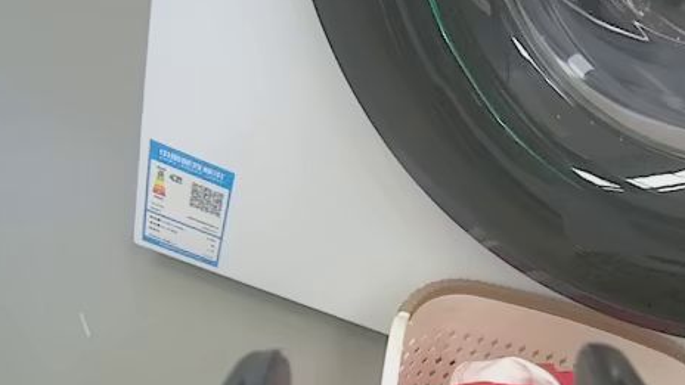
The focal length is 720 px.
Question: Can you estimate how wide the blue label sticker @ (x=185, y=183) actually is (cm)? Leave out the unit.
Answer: 7.1

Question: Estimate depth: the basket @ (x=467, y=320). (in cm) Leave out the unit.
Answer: 55.7

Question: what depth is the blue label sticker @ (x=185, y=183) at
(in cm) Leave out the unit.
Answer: 55.9

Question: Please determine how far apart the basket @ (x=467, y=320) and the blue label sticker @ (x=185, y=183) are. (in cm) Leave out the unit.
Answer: 24.2

